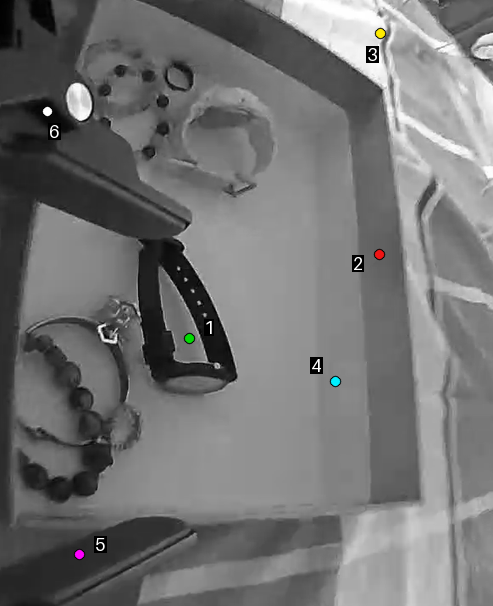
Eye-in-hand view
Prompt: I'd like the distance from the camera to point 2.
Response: Its depth is about 12 inches.

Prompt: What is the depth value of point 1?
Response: Maybe 11 inches.

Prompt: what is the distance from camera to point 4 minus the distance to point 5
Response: About 9 inches further away.

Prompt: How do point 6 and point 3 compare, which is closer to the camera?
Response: Point 6 is closer.

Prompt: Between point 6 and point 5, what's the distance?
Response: Straight line: 3 inches.

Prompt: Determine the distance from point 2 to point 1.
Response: ~5 inches

